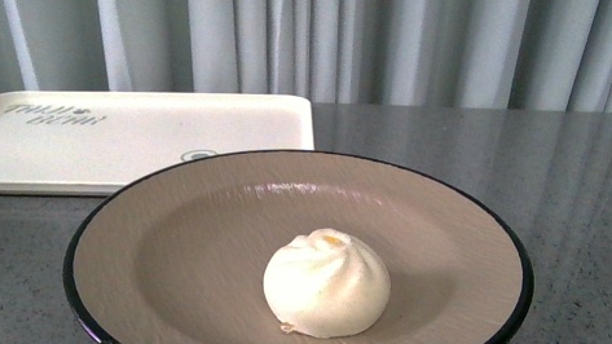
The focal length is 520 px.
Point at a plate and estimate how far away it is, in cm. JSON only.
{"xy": [167, 261], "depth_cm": 28.1}
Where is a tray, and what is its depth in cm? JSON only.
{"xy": [21, 142], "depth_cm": 51.5}
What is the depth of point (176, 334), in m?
0.21
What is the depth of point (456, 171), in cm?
47.1
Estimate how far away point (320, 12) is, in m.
0.60
